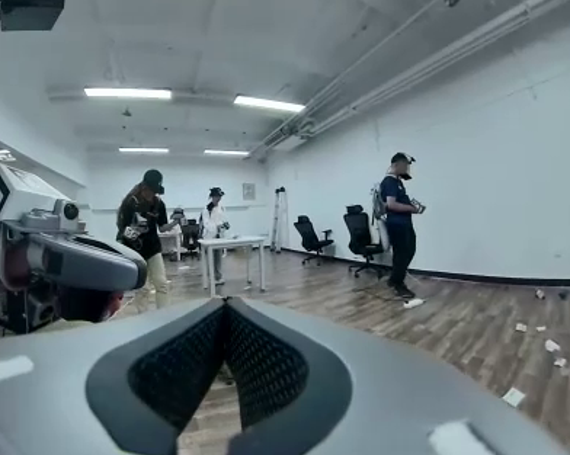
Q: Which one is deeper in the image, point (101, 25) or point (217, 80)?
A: Point (217, 80)
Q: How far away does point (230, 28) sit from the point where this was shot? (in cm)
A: 220 cm
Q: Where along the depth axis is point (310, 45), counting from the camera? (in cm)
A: 278 cm
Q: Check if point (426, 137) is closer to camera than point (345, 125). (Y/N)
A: Y
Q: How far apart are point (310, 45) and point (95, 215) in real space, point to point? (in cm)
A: 609 cm
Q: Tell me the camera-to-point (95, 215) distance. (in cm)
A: 429 cm
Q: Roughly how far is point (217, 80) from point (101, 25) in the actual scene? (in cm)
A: 209 cm
